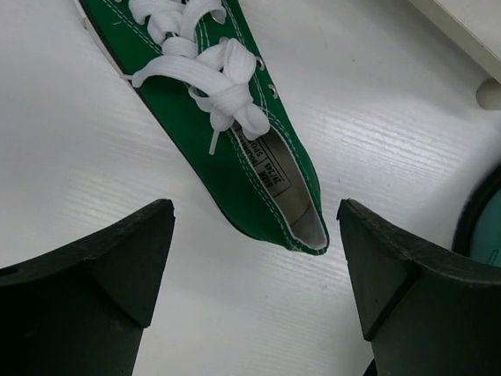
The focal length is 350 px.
> Which side would I find the green canvas sneaker seen at (161, 13) on relative to my fingers, left or right?
left
> If I'm looking through this camera, how far away is the green canvas sneaker seen at (161, 13)? Report lengths in cm.
about 15.9 cm
